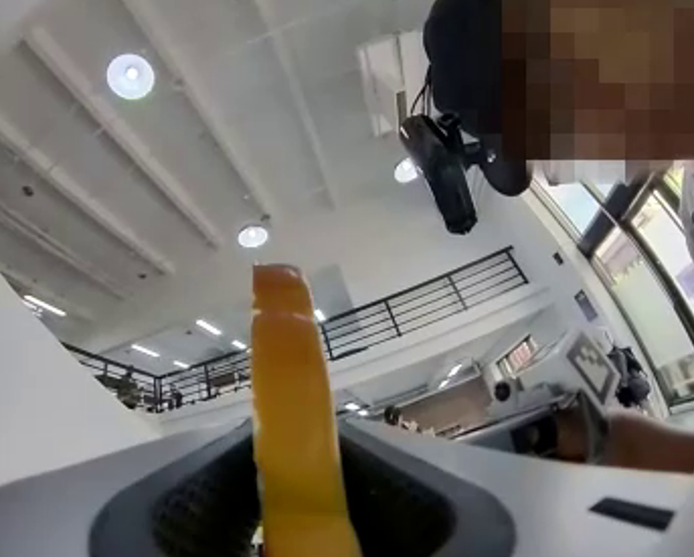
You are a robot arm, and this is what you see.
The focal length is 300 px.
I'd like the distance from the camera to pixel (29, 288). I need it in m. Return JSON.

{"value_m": 4.68}

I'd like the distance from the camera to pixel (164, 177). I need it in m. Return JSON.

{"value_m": 4.79}

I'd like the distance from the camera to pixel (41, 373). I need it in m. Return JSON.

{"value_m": 1.94}

